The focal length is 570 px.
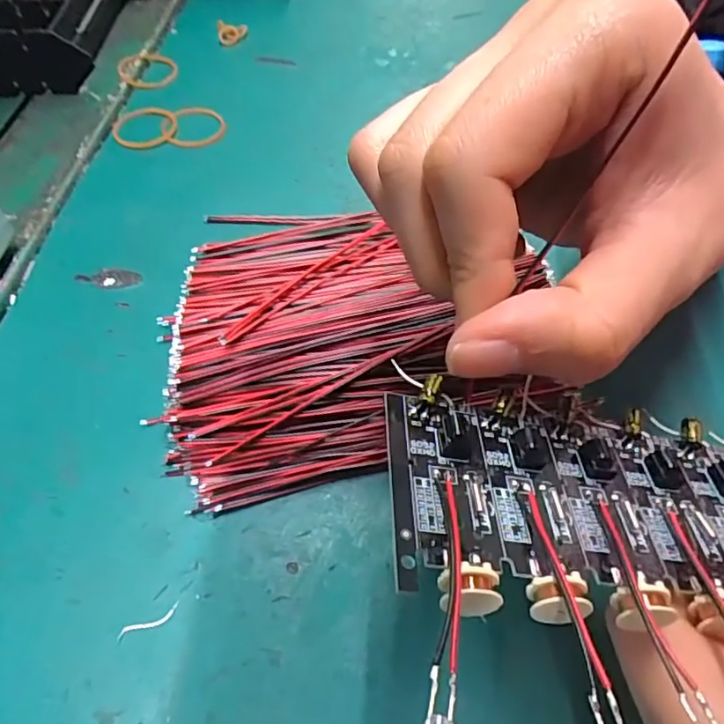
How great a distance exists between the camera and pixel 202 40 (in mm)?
340

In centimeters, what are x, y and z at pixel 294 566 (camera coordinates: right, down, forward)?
(-2.0, 6.2, 17.1)

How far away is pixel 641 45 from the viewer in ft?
0.334

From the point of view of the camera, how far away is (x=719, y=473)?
0.407 ft

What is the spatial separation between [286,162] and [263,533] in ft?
0.604

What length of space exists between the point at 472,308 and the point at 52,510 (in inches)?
5.85

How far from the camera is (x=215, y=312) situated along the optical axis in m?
0.200

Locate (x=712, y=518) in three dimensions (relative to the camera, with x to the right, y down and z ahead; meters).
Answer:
(0.072, 0.032, 0.116)

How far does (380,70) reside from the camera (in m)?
0.328

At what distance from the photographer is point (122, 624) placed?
0.161 m

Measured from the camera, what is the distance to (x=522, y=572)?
3.81 inches

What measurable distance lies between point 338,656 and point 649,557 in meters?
0.091

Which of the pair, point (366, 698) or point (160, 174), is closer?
point (366, 698)

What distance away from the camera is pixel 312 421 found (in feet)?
0.611

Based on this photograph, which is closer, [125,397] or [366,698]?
[366,698]

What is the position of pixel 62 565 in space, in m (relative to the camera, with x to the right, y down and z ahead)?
(-0.090, 0.061, 0.171)

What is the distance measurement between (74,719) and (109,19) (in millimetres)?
353

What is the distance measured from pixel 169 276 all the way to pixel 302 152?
0.096m

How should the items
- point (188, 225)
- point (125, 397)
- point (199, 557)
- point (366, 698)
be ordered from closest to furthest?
point (366, 698) < point (199, 557) < point (125, 397) < point (188, 225)

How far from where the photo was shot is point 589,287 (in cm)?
10.8

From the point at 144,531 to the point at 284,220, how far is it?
0.470 ft

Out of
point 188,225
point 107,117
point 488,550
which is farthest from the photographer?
point 107,117

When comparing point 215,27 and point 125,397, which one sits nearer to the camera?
point 125,397
